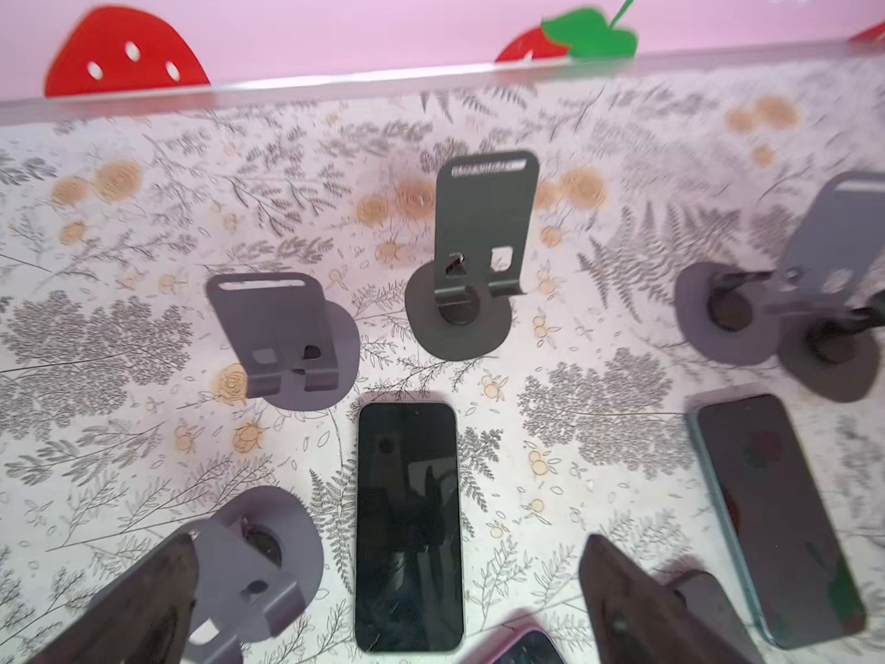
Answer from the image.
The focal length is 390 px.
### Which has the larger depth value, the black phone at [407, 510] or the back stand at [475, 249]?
The black phone

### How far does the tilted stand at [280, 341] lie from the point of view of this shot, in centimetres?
22.9 cm

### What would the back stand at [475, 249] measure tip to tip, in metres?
0.147 m

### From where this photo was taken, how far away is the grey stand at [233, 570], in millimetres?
189 mm

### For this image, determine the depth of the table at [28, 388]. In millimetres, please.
291 mm

